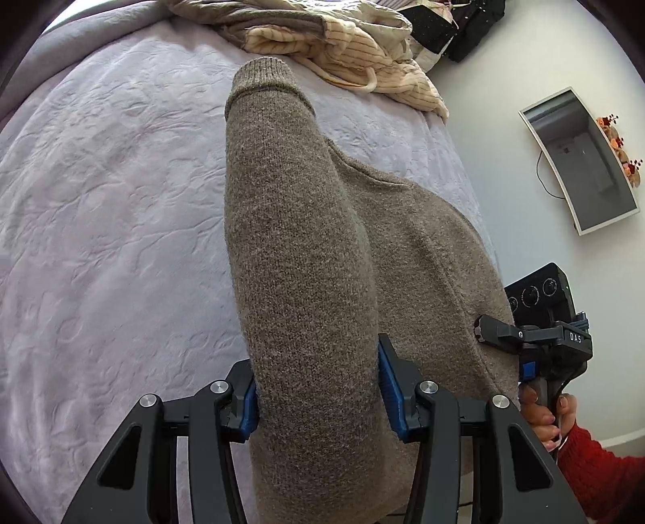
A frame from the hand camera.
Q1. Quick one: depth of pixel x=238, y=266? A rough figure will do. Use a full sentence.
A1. Seen from the camera, pixel x=238, y=266 lies at a depth of 9 cm.

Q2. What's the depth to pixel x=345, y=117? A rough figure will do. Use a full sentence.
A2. The camera sees pixel x=345, y=117 at a depth of 34 cm.

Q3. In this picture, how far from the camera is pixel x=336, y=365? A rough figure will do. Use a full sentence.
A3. Judging by eye, pixel x=336, y=365 is 9 cm from the camera.

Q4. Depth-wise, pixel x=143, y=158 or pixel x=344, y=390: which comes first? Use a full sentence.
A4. Between pixel x=344, y=390 and pixel x=143, y=158, the nearer to the camera turns out to be pixel x=344, y=390.

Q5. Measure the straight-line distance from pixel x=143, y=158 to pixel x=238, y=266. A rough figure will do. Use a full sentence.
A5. Between pixel x=143, y=158 and pixel x=238, y=266, the distance is 21 cm.

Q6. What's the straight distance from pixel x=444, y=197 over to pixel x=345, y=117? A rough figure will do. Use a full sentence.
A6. Going straight from pixel x=444, y=197 to pixel x=345, y=117 covers 25 cm.

